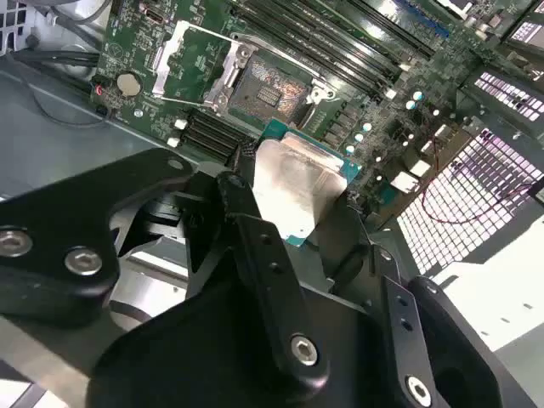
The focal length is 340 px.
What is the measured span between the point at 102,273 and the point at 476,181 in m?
0.278

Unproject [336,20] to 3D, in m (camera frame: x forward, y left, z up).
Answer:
(0.263, -0.052, 0.143)

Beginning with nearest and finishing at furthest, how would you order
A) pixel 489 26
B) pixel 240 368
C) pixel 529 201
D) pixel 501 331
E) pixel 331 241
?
1. pixel 240 368
2. pixel 331 241
3. pixel 529 201
4. pixel 489 26
5. pixel 501 331

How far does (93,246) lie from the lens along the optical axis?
0.065 metres

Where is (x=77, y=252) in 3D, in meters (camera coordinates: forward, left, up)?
(0.062, 0.036, -0.009)

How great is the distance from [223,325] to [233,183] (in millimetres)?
54

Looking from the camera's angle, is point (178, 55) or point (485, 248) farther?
point (178, 55)

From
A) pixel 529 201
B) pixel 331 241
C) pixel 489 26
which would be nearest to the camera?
pixel 331 241

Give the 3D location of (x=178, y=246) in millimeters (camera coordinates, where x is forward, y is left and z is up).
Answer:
(237, 65, -31)

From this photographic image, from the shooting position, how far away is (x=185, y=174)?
0.334ft

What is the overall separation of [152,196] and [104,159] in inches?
8.34

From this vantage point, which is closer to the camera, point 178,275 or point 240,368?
point 240,368

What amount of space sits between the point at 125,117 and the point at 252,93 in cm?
12.4

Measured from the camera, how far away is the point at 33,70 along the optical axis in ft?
0.994

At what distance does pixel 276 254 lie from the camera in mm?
82

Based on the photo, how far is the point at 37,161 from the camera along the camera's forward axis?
0.236 m

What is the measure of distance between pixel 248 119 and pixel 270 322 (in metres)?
0.269

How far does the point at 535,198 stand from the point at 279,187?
17.8 cm

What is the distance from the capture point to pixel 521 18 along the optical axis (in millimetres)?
242

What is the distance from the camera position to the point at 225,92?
0.296 meters

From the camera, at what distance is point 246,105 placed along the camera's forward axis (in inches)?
12.00

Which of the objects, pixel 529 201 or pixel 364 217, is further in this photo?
pixel 364 217

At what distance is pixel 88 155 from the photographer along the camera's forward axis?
26.8 cm
